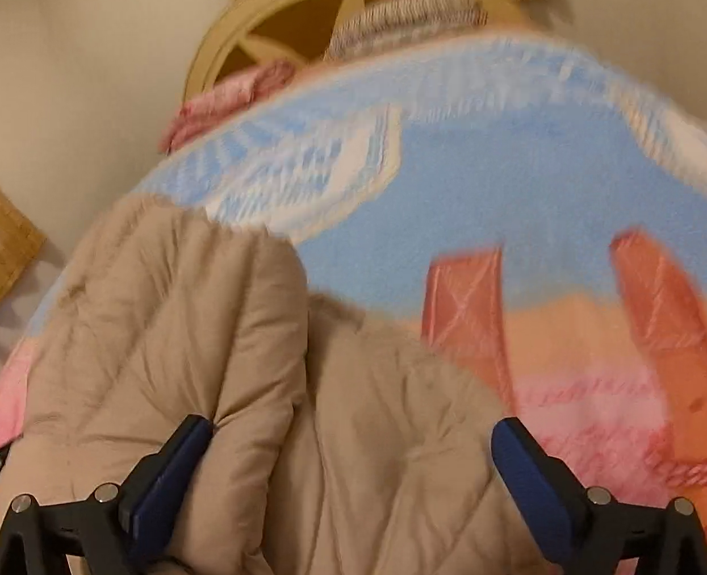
the point at (531,279) distance from lens:
172 millimeters.
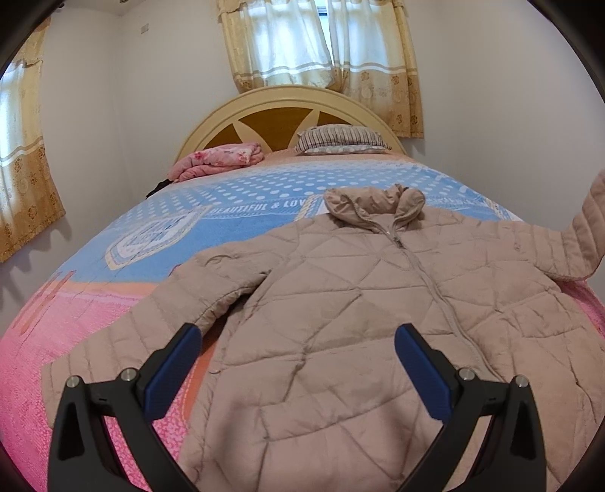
the point at (369,125) distance from lens:
1441 millimeters.
